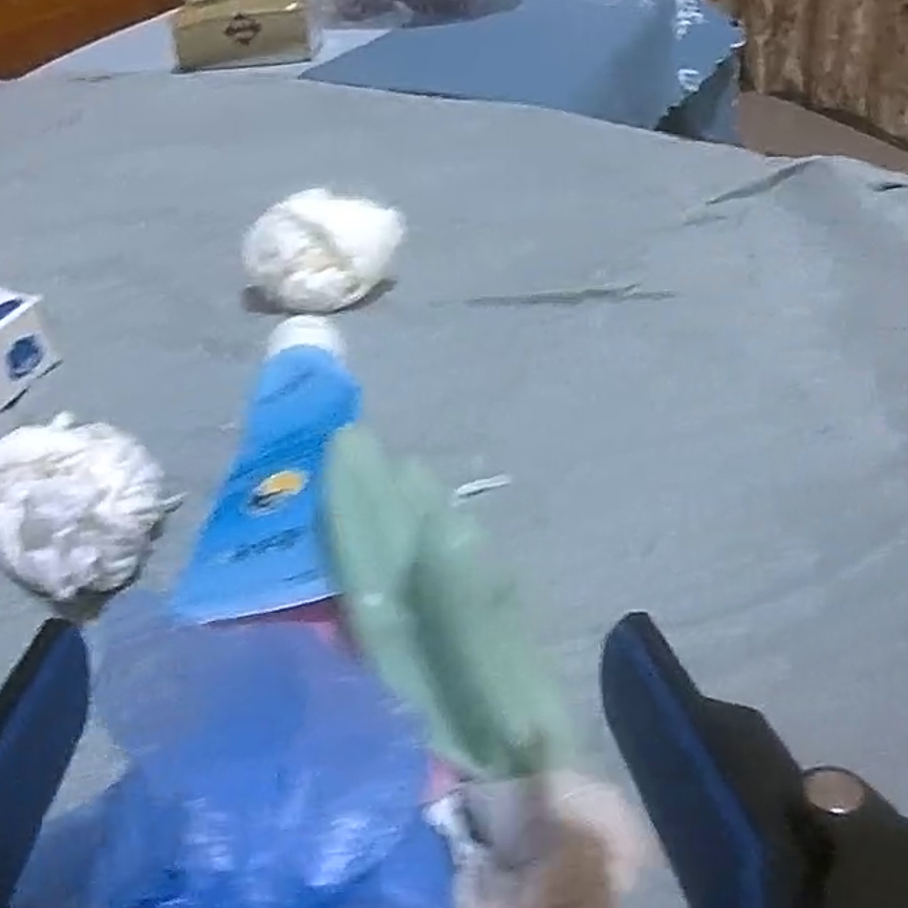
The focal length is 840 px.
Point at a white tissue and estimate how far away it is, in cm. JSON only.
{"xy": [318, 249], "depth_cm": 31.5}
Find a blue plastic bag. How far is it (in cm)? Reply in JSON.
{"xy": [251, 903], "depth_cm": 11.7}
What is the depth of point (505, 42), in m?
0.662
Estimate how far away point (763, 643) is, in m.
0.187
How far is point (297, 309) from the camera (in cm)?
32.9
